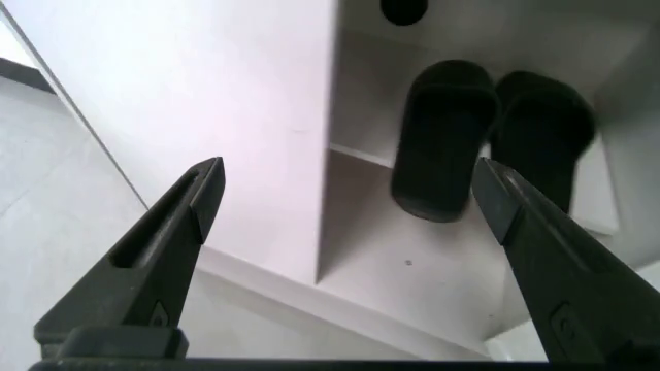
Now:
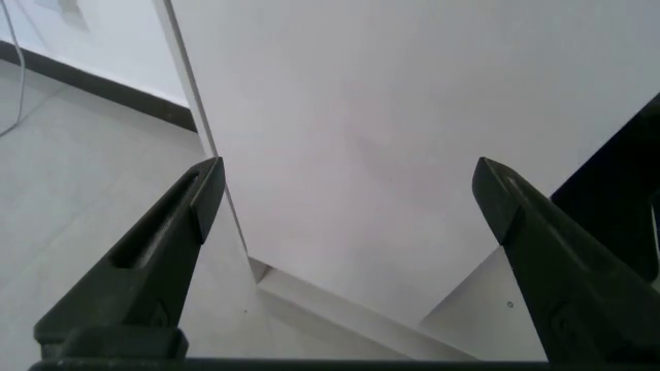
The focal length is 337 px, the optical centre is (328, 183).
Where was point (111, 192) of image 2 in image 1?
[48, 180]
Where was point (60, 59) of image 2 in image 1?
out of view
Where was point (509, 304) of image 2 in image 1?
[414, 266]
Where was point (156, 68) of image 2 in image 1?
hidden
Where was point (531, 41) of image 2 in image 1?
out of view
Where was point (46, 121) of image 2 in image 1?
out of view
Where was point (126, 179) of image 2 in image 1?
[64, 168]
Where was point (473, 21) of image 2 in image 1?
out of view
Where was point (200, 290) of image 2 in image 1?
hidden
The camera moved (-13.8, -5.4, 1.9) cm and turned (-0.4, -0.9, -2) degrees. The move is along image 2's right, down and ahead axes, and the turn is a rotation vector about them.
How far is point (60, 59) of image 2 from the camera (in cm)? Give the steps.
Same point in image 1: out of view, so can't triangulate
Depth ≈ 86.2 cm
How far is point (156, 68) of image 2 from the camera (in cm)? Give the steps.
Same point in image 1: hidden, so can't triangulate
Depth ≈ 74.2 cm
